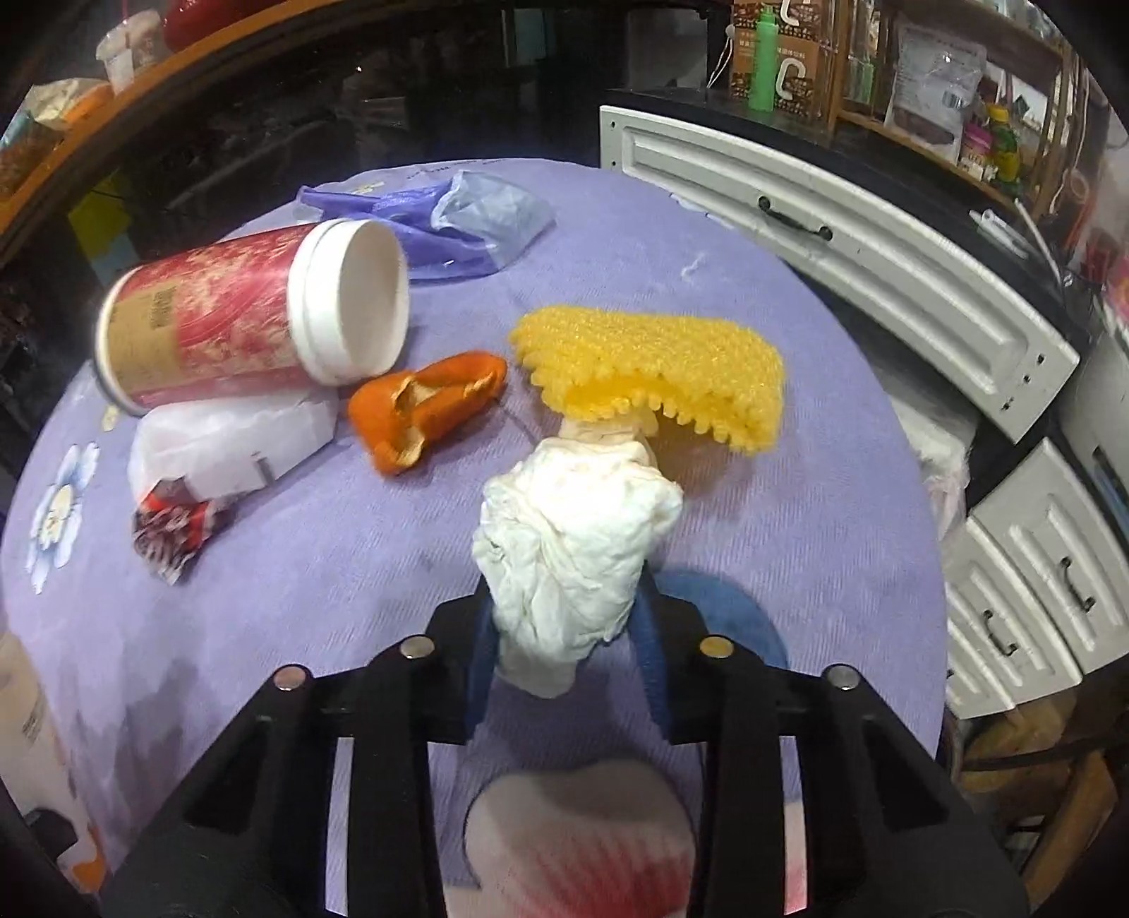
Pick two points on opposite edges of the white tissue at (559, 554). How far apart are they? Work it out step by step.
Real span ≈ 4.4 cm
Edge pixels: (481, 515), (634, 592)
Span in the image = √((634 − 481)² + (592 − 515)²) = 171 px
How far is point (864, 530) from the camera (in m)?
0.129
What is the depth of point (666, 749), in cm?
9.8
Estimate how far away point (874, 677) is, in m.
0.100
